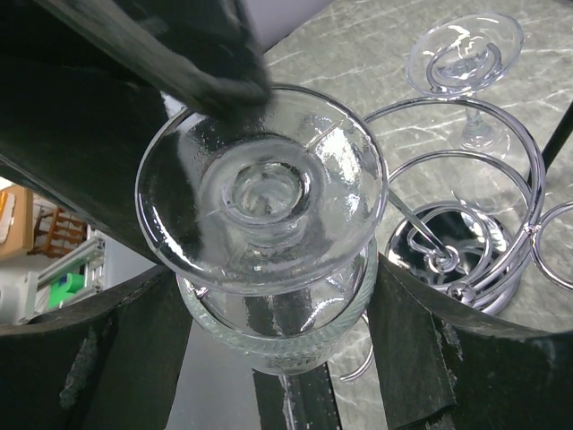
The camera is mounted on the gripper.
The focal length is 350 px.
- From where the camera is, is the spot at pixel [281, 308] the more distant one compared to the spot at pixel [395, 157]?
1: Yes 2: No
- 2
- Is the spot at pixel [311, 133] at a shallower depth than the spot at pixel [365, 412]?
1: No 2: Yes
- 2
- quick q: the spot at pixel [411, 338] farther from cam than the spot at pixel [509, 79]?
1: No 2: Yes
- 1
